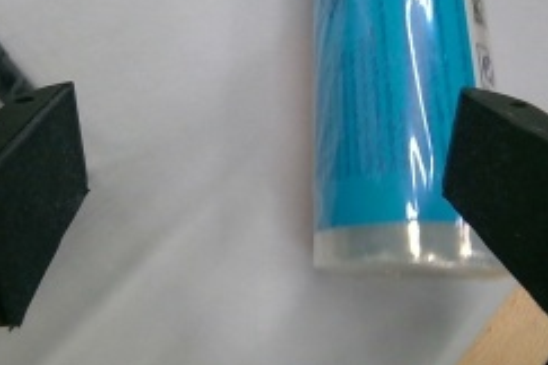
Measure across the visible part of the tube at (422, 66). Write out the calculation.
Real span: about 5.5 cm
Endpoints: (316, 66), (492, 66)
Span in pixels = 492 - 316 = 176 px
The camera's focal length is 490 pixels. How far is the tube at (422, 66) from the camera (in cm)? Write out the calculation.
Depth = focal length * real span / span in pixels = 490 * 5.5 / 176 = 15.3 cm
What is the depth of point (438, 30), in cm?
14.9
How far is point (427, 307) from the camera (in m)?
0.179
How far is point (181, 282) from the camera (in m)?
0.178
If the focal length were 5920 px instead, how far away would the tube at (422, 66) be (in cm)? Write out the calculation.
Depth = focal length * real span / span in pixels = 5920 * 5.5 / 176 = 185.0 cm
